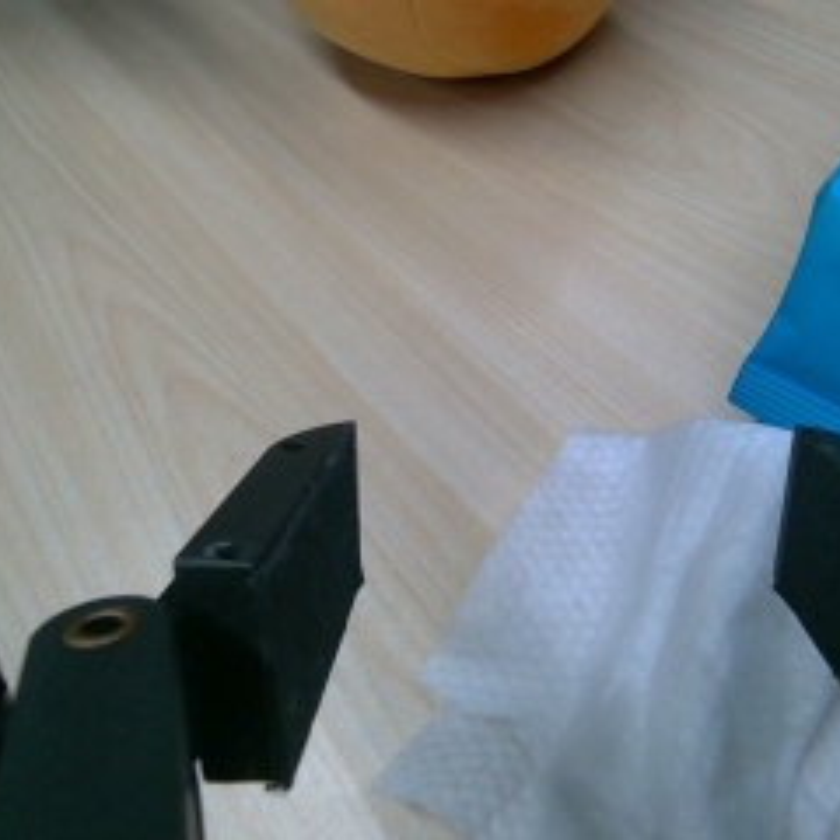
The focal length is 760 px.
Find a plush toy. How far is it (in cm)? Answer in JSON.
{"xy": [449, 40], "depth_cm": 23.1}
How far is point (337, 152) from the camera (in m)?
0.264
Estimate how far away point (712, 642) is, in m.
0.124
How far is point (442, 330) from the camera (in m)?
0.211
